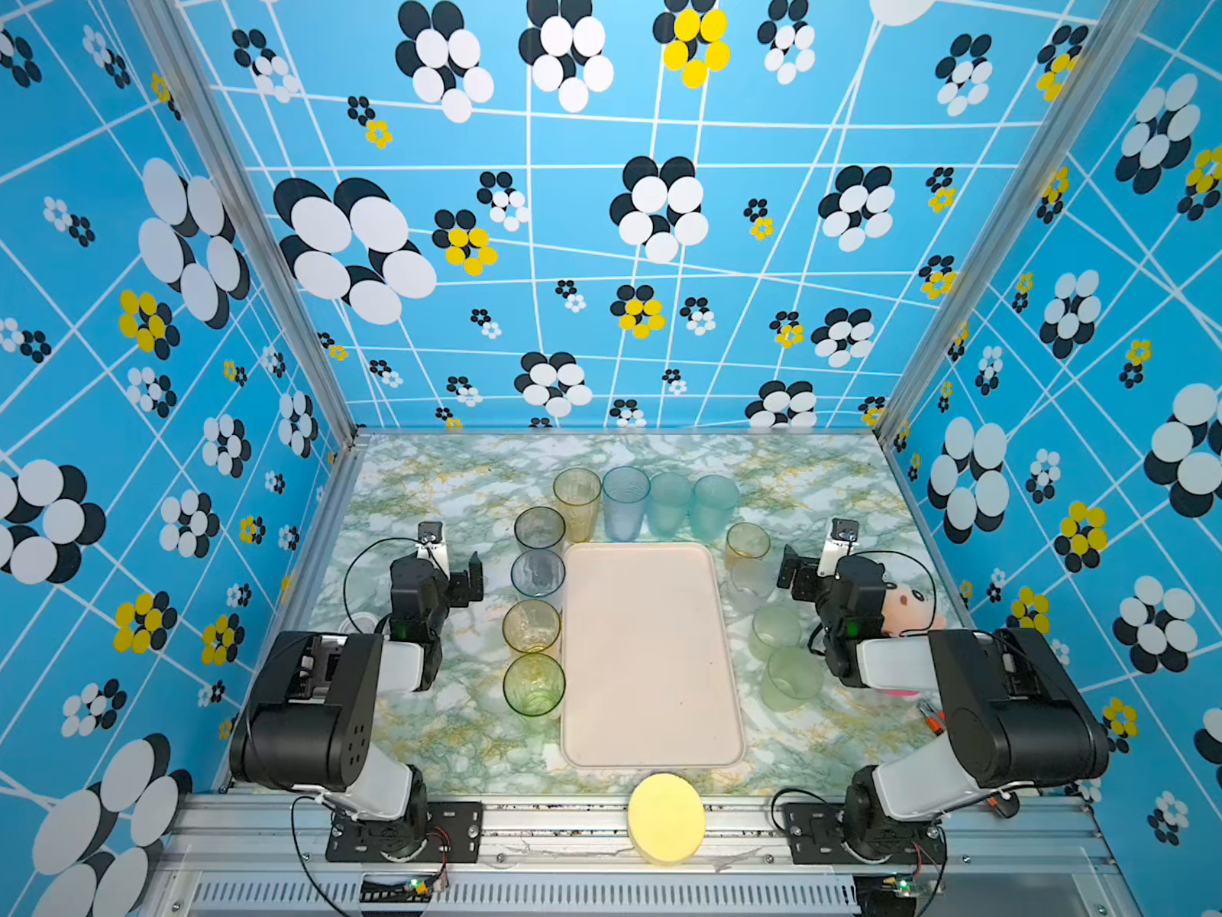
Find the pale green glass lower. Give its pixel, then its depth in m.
(791, 675), 0.888 m
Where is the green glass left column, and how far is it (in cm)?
(535, 686), 84.4 cm
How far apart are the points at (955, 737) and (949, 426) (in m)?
0.75
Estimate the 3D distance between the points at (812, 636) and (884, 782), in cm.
23.2
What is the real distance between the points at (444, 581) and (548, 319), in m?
0.53
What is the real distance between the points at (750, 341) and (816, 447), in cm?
28.0
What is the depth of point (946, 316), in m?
1.02
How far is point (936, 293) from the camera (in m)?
1.01
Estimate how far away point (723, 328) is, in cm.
108.9
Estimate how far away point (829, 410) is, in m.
1.22
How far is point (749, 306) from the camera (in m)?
1.04
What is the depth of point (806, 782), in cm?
79.5
